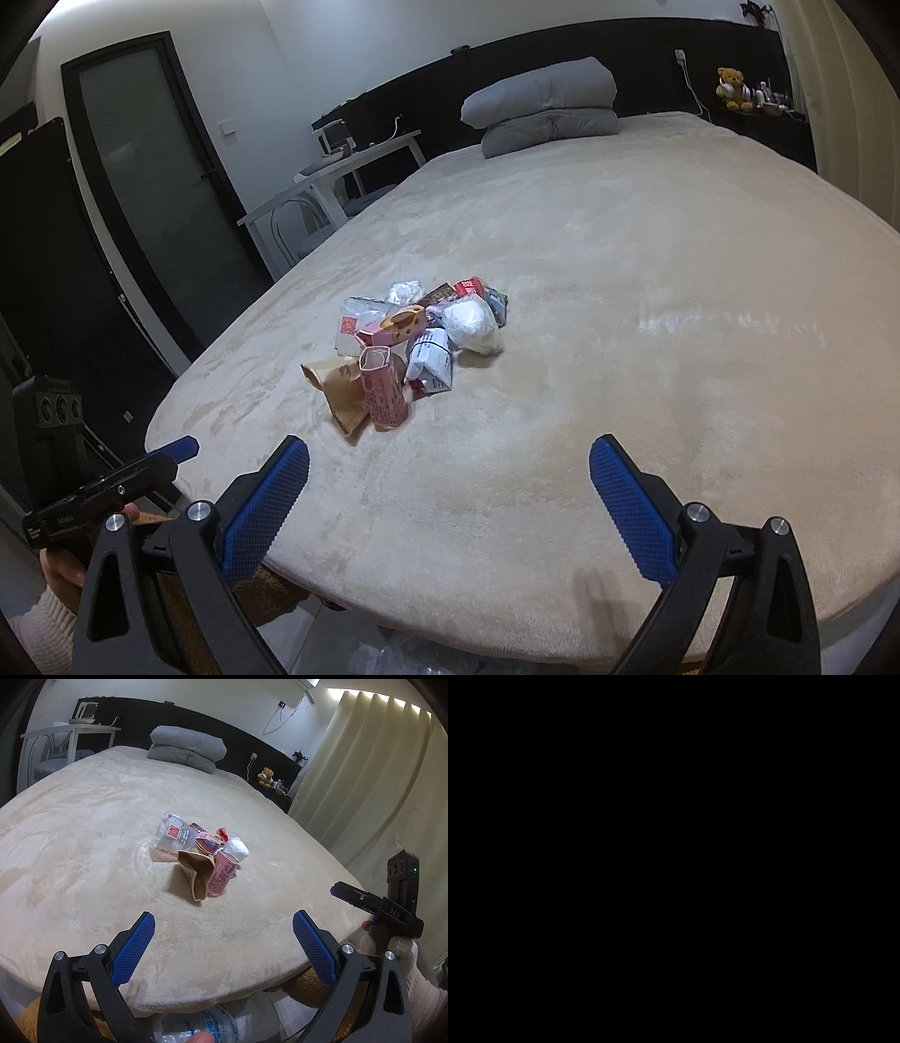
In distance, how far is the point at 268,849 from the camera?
0.519m

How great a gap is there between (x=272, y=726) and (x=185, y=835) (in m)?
2.272

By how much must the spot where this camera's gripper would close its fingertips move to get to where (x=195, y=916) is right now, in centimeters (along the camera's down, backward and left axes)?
(3.7, -10.6, 4.1)

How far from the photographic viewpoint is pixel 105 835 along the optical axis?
265 millimetres

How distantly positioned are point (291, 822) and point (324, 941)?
3.382 ft

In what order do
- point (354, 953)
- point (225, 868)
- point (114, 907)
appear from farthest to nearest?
1. point (225, 868)
2. point (114, 907)
3. point (354, 953)

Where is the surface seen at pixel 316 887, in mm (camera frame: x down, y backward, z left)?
(63, -462, -270)

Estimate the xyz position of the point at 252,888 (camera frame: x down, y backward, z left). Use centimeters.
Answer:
(4.3, -32.9, -5.2)

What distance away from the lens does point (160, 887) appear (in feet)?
0.796

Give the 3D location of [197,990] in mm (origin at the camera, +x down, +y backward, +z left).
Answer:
(158, -177, 35)

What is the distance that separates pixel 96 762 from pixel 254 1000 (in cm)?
138.8

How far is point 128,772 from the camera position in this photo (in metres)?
0.614

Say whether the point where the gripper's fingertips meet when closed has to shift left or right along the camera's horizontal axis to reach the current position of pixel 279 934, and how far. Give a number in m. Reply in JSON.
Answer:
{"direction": "right", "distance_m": 0.098}

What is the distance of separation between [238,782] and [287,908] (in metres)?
1.459

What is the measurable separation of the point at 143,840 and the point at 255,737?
6.840 feet

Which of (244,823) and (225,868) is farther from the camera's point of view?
(244,823)

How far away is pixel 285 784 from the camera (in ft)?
7.192

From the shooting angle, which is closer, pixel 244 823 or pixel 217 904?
pixel 217 904

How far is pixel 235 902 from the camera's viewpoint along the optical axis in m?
0.285

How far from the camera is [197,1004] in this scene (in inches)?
7.18

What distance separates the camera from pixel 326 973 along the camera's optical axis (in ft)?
0.200

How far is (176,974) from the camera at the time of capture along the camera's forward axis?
0.577 feet

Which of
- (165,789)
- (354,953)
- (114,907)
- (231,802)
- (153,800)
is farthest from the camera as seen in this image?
(231,802)

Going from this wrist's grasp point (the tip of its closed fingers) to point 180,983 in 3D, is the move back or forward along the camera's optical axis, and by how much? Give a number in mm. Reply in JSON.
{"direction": "forward", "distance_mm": 42}

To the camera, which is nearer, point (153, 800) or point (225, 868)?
point (225, 868)

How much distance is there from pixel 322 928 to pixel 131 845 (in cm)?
45.2

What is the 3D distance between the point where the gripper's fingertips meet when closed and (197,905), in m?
0.129
